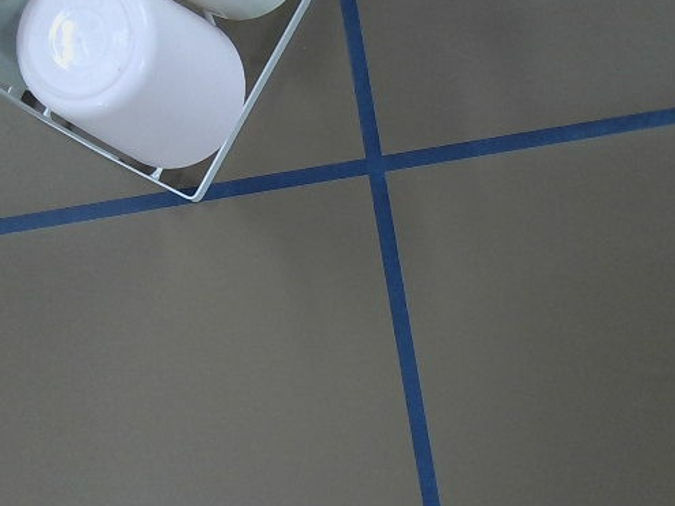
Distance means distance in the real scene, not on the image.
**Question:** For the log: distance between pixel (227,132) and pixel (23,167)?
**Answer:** 17.0 cm.

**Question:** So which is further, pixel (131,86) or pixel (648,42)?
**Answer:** Pixel (648,42).

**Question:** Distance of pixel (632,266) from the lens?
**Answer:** 38.3 cm.

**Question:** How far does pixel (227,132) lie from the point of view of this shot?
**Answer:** 29.7 cm.

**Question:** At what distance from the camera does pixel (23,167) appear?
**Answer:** 38.7 cm.

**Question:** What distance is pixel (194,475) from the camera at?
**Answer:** 37.8 cm.

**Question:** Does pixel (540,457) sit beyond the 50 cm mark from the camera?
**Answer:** No.

